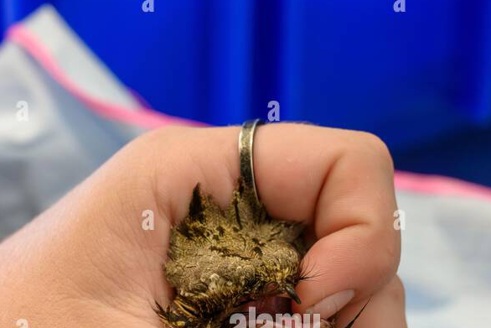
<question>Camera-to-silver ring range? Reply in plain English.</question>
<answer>Its depth is about 33.7cm.</answer>
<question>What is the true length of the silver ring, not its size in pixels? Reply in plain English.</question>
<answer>2.1cm.</answer>
